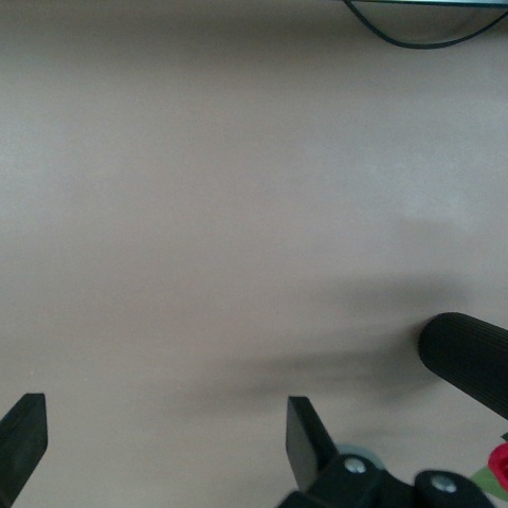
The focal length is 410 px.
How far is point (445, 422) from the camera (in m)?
0.604
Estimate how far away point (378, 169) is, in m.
0.562
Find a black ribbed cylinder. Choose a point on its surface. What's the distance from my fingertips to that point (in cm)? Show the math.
Where the fingertips would meet: at (170, 404), depth ≈ 16.4 cm
Black ribbed cylinder: at (468, 351), depth ≈ 49.4 cm
Ahead = object depth - fingertip depth = 49.4 - 16.4 = 33.0 cm
Right of the fingertips ≈ 34.0 cm
Down from the fingertips ≈ 5.7 cm
Distance = √(ahead² + right² + down²) = √(33.0² + 34.0² + 5.7²) = 47.7 cm
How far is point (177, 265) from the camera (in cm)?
56.4
